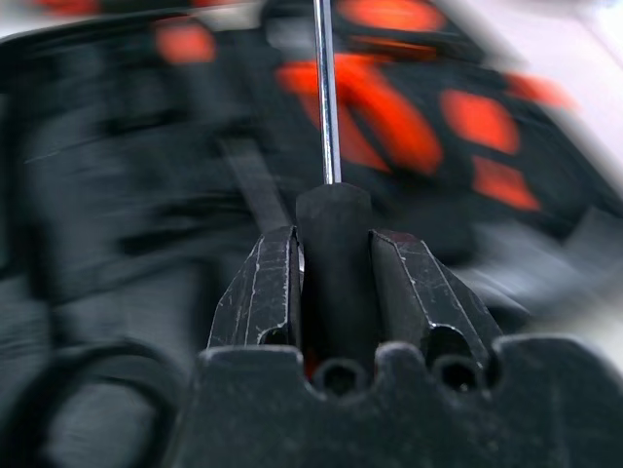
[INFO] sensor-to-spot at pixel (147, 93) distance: 0.199 metres.
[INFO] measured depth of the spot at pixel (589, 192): 0.192 metres.
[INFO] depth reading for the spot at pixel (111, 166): 0.175 metres.
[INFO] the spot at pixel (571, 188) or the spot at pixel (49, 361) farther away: The spot at pixel (571, 188).
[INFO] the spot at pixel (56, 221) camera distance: 0.159 metres.
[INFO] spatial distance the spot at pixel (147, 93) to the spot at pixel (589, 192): 0.232 metres.
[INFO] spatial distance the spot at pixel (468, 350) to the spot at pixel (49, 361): 0.138 metres.
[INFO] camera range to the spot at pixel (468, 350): 0.061 metres.
